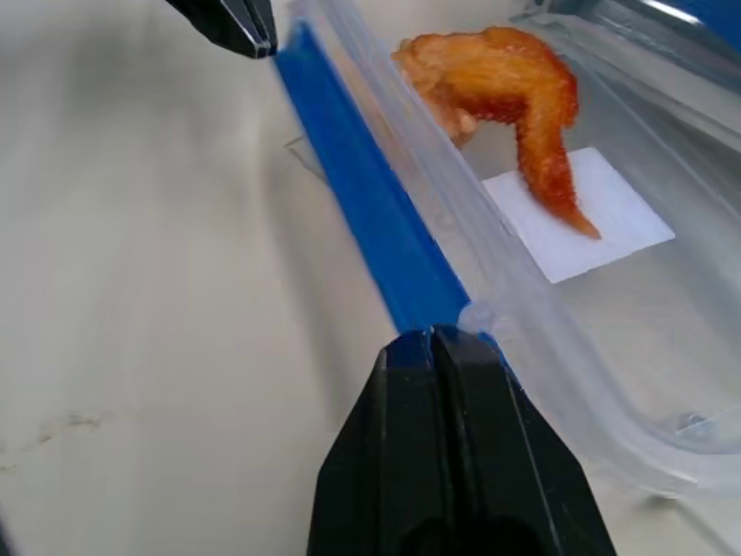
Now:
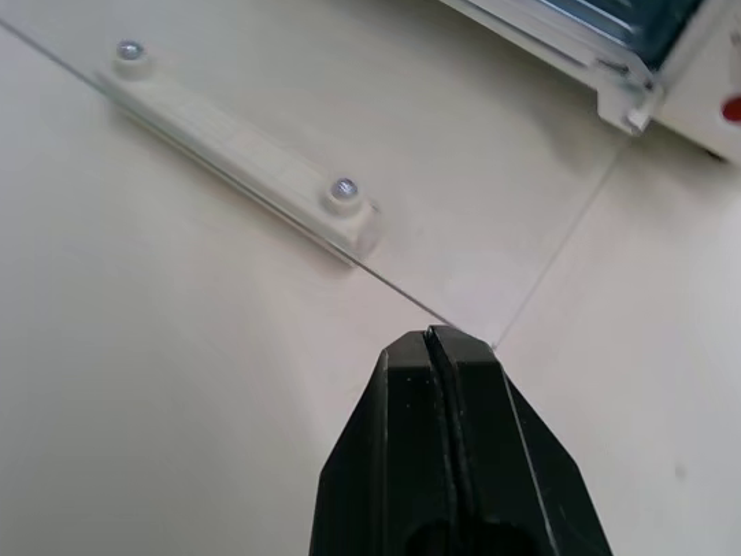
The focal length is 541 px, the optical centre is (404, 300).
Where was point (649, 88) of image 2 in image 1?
out of view
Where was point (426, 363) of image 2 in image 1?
on the gripper
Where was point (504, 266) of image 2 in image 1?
out of view
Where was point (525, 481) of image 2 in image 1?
on the gripper
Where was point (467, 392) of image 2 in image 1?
on the gripper
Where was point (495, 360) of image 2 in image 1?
on the gripper
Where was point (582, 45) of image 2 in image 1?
out of view
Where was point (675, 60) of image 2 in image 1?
out of view
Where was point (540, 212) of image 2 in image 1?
out of view
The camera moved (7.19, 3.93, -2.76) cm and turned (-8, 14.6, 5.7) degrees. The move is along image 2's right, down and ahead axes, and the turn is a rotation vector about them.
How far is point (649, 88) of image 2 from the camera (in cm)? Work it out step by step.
Same point in image 1: out of view, so can't triangulate
Depth ≈ 21.3 cm
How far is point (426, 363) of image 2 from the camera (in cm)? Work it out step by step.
Same point in image 1: it moves with the camera, so can't triangulate
Depth ≈ 7.7 cm
